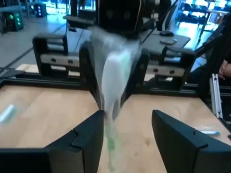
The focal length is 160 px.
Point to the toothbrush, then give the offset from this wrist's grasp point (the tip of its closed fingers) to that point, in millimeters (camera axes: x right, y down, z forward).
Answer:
(112, 91), offset (-10, -16, 4)

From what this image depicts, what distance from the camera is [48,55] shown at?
17.9 cm

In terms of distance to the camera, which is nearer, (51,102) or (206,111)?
(51,102)

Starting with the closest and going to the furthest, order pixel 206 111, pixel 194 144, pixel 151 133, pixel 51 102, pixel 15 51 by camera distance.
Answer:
pixel 194 144
pixel 151 133
pixel 51 102
pixel 206 111
pixel 15 51

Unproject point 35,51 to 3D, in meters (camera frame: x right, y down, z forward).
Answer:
(-0.091, -0.040, 0.175)

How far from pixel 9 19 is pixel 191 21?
167.54 inches

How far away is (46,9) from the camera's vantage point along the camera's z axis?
456.3 centimetres

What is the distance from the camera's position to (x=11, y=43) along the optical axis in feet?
10.758

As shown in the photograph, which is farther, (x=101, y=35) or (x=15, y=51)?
(x=15, y=51)

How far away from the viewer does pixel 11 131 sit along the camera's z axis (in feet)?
1.210

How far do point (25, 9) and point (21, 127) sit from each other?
5.169 m

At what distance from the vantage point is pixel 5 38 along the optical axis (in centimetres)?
353.5

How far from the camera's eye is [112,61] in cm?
10.8

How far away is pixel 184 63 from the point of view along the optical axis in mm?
182

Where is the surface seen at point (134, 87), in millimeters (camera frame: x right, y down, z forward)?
(23, 1, 183)

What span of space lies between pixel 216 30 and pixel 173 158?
1.820 ft

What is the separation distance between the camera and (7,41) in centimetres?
339.1

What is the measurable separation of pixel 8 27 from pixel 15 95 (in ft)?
14.024
